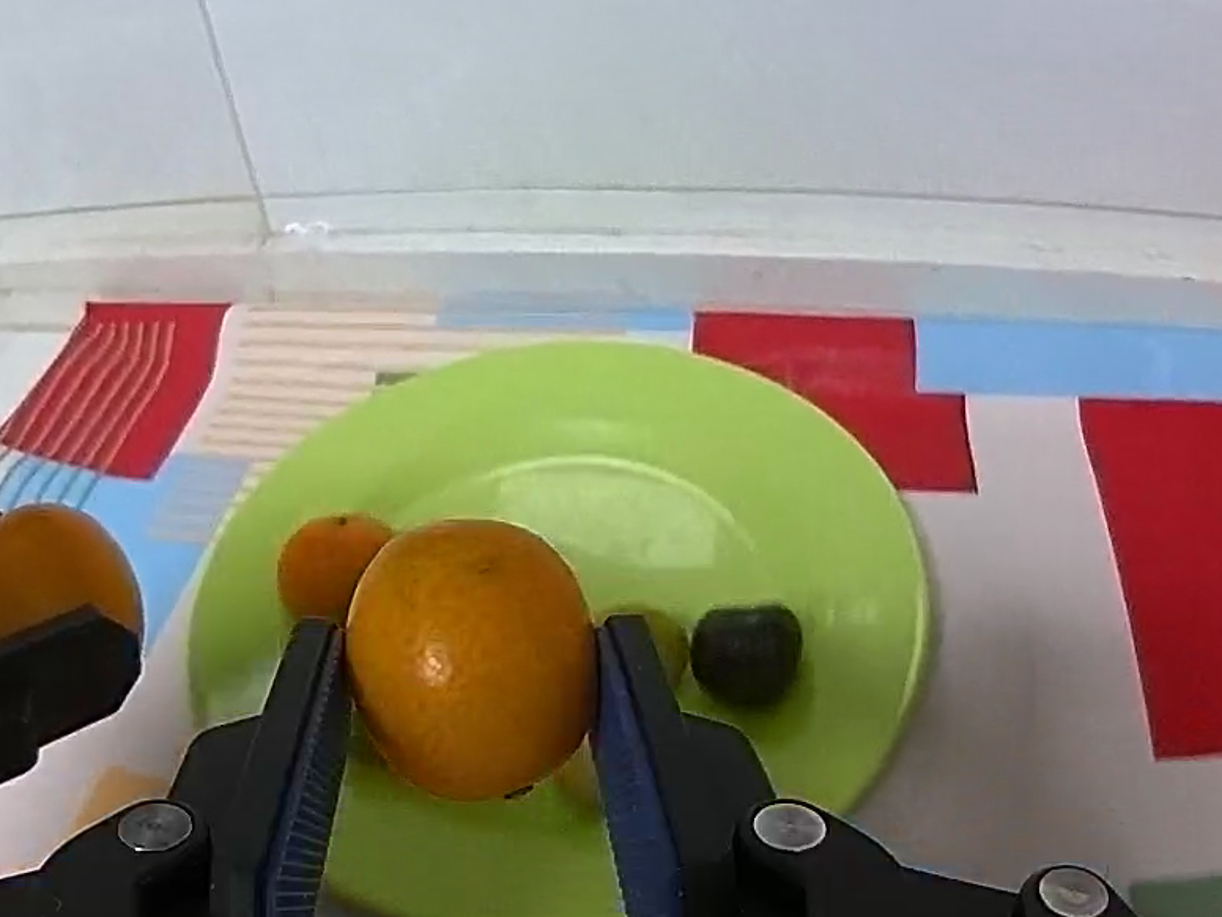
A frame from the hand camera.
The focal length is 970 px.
**Question:** Moving a pointer leftward across the image, is the dark fruit near (747,653) reached after the orange fruit near (466,618)?
**Answer:** No

**Question:** Which direction word would mislead someone about where the orange fruit near (466,618) is relative to the dark fruit near (747,653), left or right?
**Answer:** Right

